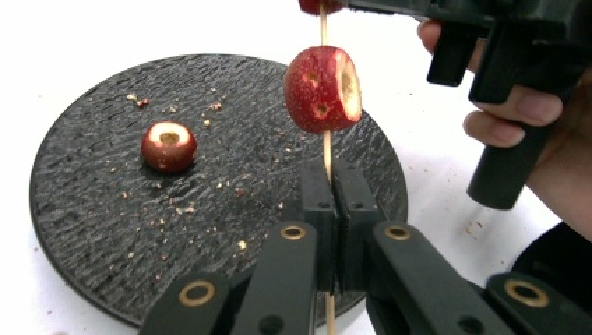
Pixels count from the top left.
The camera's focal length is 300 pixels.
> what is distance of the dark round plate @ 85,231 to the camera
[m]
0.137 metres
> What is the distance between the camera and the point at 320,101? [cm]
8.2 centimetres
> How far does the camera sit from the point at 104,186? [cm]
15.6 centimetres
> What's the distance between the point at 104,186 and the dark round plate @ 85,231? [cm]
2.7 centimetres
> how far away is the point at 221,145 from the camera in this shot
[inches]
7.9 inches
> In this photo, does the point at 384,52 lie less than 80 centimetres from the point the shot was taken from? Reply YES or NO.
YES
